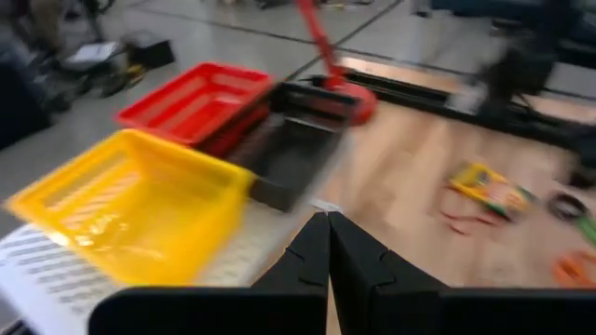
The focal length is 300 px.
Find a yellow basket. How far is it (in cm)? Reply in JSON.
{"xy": [140, 204], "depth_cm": 29.7}
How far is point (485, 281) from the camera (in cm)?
36.7
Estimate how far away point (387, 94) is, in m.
0.687
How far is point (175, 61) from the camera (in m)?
2.980
